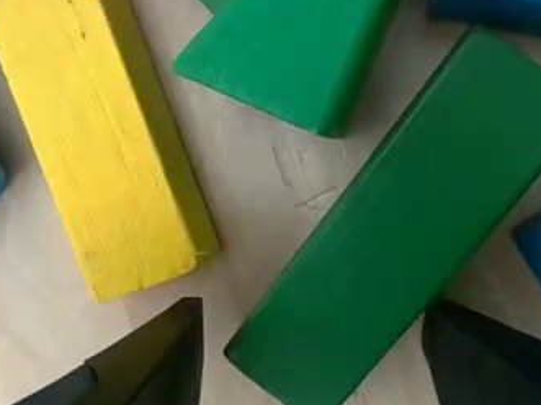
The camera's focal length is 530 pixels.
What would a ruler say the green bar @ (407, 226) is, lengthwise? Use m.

0.070m

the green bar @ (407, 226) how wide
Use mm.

23mm

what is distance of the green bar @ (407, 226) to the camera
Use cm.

8.7cm

